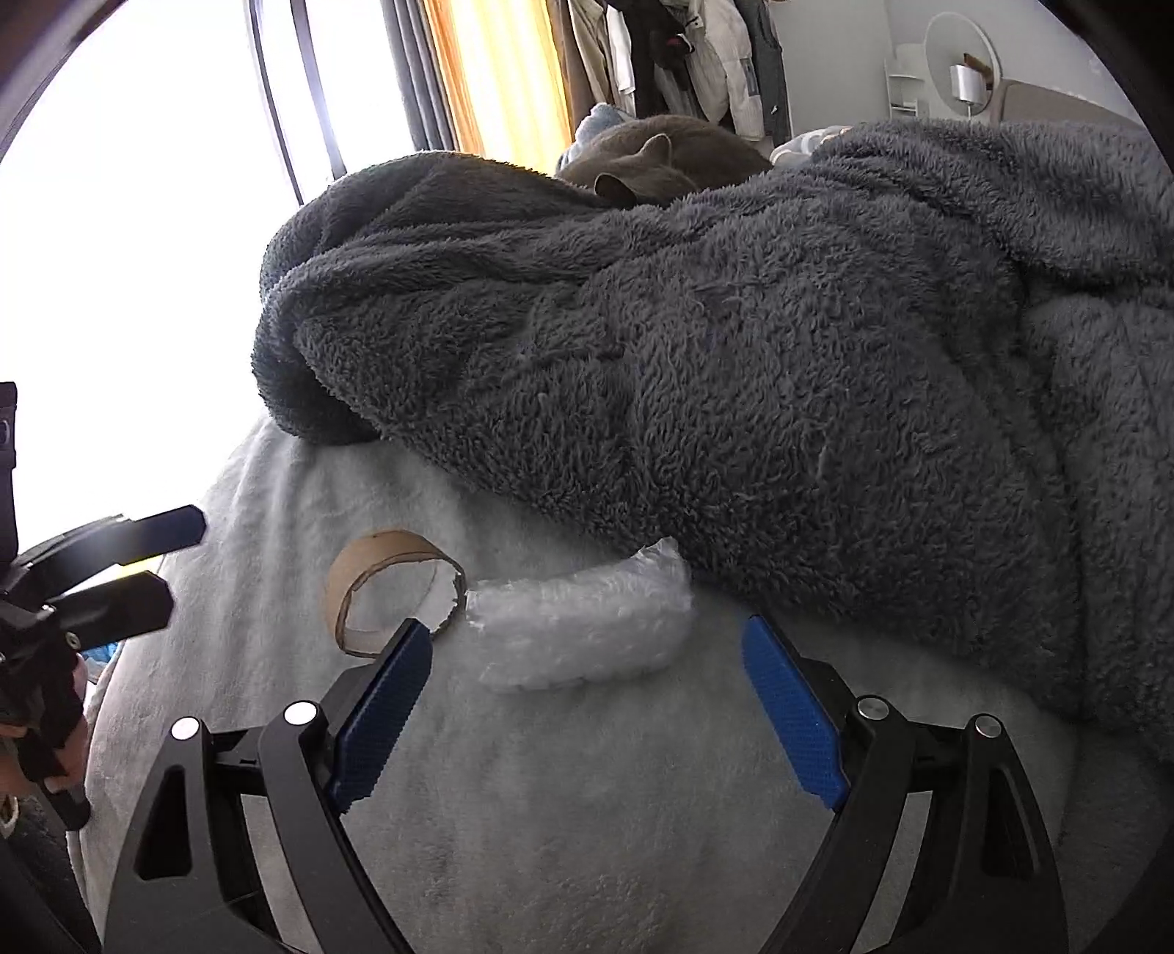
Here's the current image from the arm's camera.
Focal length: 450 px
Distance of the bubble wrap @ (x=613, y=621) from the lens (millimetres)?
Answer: approx. 125 millimetres
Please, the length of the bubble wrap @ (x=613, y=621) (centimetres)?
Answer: approx. 6.5 centimetres
